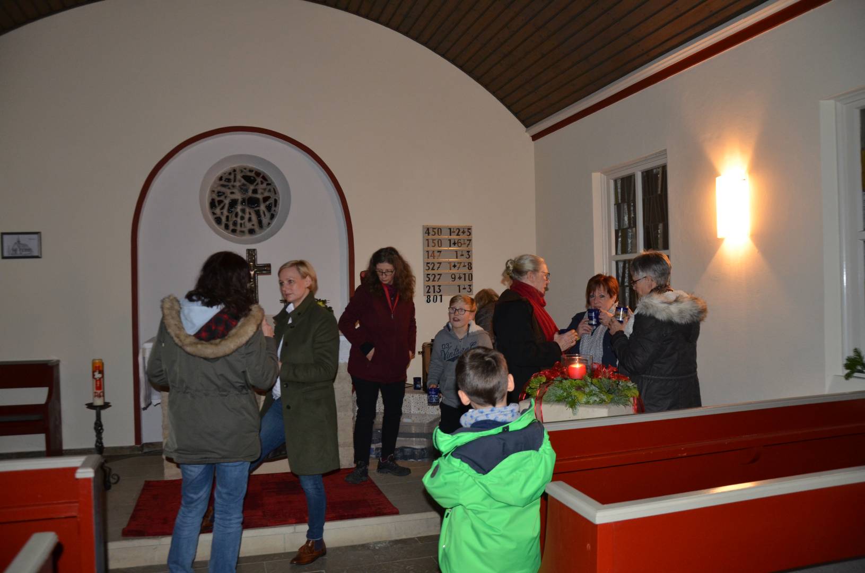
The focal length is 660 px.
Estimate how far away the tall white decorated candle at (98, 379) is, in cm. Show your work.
Edges: (97, 358), (98, 406)
Physical size ≈ 38.6 cm
Apparent size = √((98 − 97)² + (406 − 358)²) = 48 px
Distance = focal length × physical size / apparent size = 660 × 38.6 / 48 = 530.8 cm
